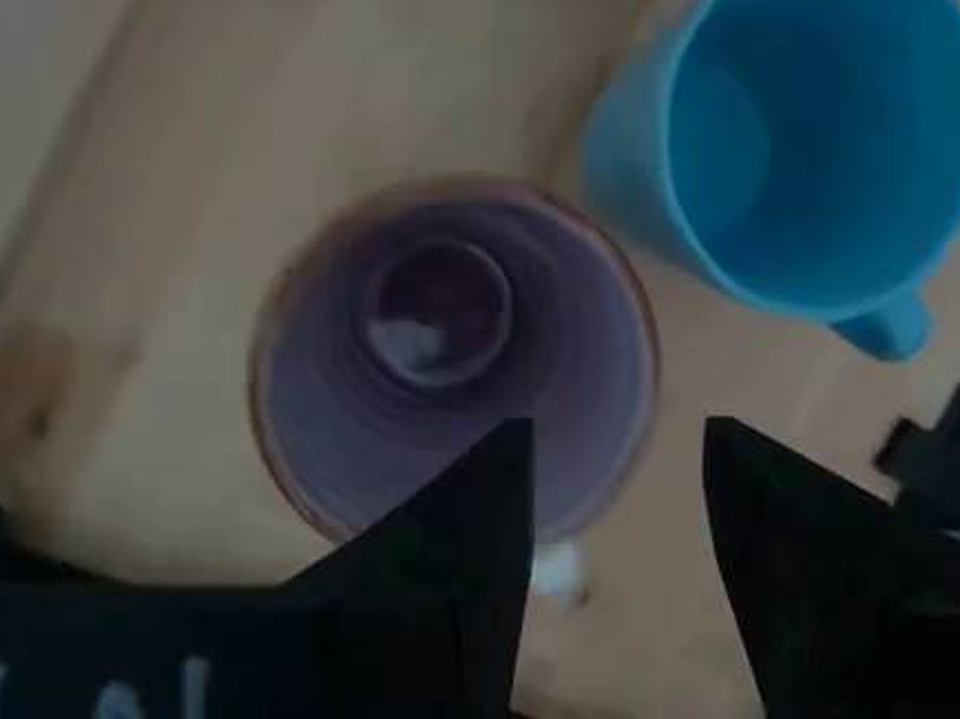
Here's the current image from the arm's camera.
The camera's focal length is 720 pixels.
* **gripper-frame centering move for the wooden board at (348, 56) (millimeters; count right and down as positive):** (-79, -59)
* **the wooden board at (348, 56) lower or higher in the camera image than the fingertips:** higher
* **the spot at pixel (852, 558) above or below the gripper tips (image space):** below
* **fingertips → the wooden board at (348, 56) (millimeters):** 178
